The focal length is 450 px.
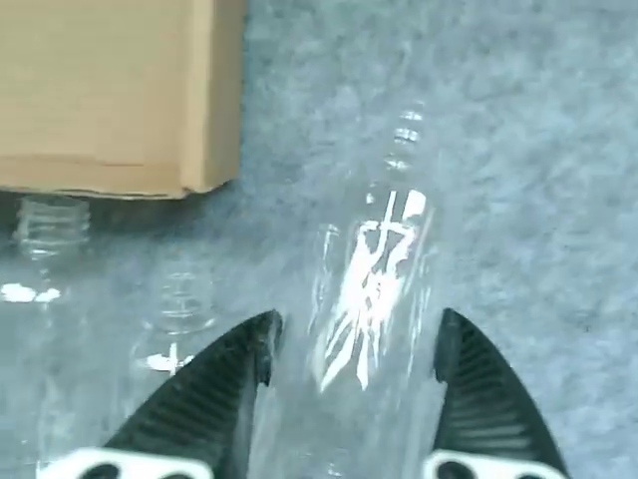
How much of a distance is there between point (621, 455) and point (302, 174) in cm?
15.8

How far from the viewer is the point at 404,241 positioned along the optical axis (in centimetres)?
15.4

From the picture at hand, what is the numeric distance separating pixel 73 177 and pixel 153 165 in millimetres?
27

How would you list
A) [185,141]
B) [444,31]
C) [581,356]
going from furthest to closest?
1. [581,356]
2. [444,31]
3. [185,141]

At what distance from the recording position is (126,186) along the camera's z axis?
12.0cm

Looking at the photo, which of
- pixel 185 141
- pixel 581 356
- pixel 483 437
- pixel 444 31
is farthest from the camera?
pixel 581 356

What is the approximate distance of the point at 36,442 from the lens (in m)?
0.182

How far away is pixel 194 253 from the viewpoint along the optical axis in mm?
160

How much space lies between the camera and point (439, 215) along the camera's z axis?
0.496 ft

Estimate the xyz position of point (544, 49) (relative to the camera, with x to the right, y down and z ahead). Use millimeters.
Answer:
(65, -58, 137)

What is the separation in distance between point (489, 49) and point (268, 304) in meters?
0.111

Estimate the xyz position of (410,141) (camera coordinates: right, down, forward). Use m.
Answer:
(0.026, -0.032, 0.146)

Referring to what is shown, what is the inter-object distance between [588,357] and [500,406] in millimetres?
93

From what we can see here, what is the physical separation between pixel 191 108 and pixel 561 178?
0.377ft

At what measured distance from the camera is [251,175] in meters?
0.152

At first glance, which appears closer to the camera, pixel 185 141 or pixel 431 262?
pixel 185 141

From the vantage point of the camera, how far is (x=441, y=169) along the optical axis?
5.81 inches

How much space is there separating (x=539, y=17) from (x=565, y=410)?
13.4 centimetres

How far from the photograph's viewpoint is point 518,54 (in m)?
0.138

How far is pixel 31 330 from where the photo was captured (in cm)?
17.1

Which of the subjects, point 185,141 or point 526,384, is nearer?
point 185,141

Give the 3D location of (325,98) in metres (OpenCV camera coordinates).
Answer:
(-0.002, -0.046, 0.145)

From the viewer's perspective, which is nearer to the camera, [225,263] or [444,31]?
[444,31]
